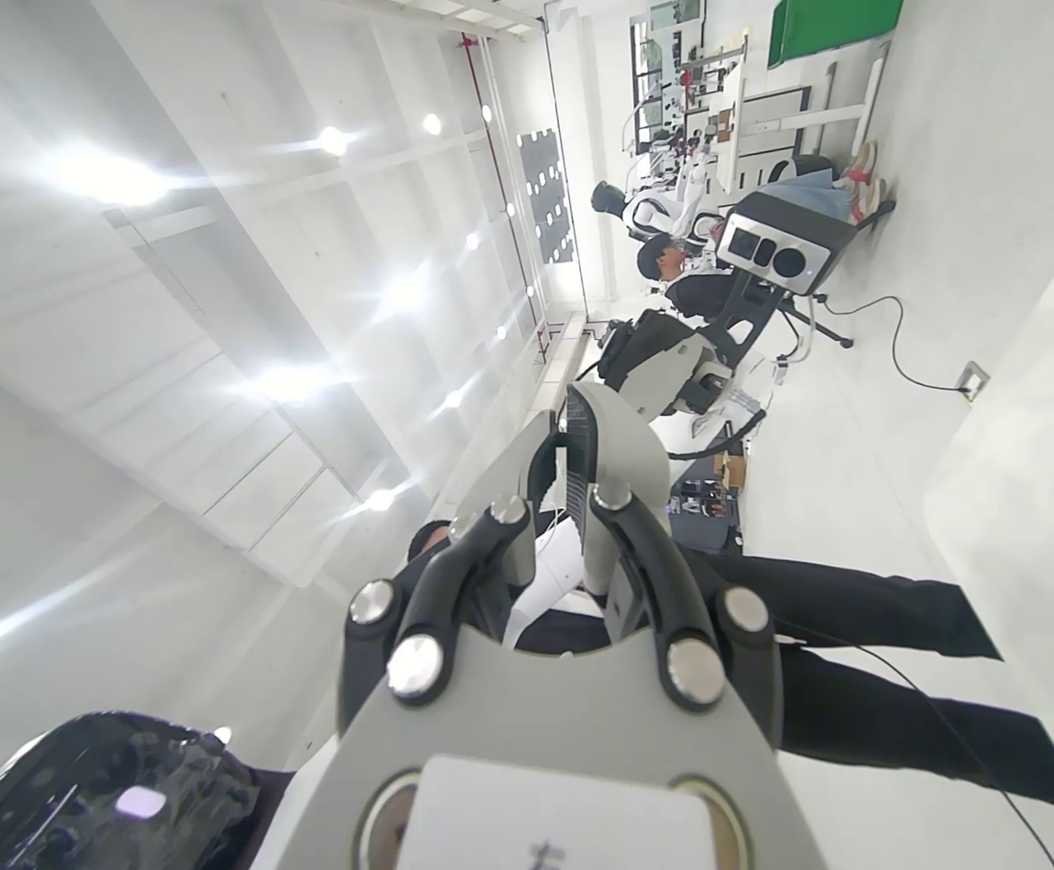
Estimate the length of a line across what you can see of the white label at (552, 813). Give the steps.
Physical size: about 3.6 cm
Endpoints: (412, 813), (707, 813)
Size in the image = 707 - 412 = 295 px
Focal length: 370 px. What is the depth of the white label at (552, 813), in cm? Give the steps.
Depth = focal length * physical size / size in the image = 370 * 3.6 / 295 = 4.5 cm
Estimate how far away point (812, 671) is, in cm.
73.9
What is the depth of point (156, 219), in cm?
218.1
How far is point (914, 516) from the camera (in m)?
1.456
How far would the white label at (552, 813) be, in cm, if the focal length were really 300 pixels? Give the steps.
Depth = focal length * physical size / size in the image = 300 * 3.6 / 295 = 3.7 cm
